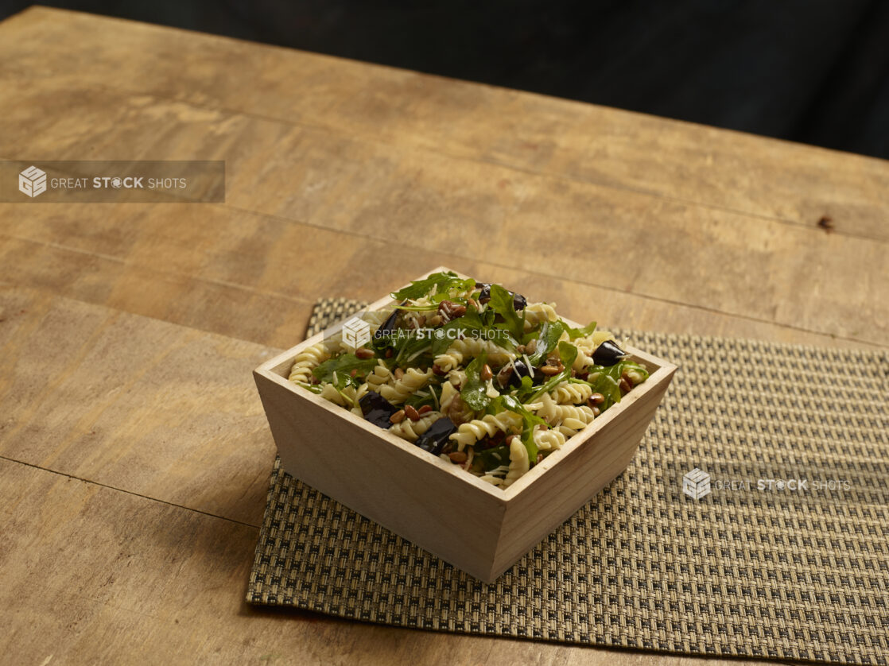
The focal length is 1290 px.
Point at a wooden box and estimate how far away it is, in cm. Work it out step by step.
Position in the image: (442, 484)
Edges: (281, 455), (619, 474)
Span in pixels = √((619 − 281)² + (474 − 455)²) = 339 px
True span ≈ 21.2 cm
Distance = focal length × true span / span in pixels = 1290 × 21.2 / 339 = 80.7 cm
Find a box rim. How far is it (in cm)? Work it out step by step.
Position in the image: (438, 462)
Edges: (254, 373), (669, 380)
Span in pixels = √((669 − 254)² + (380 − 373)²) = 415 px
True span ≈ 25.9 cm
Distance = focal length × true span / span in pixels = 1290 × 25.9 / 415 = 80.5 cm
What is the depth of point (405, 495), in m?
0.804
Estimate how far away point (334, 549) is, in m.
0.835
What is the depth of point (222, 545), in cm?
84.0
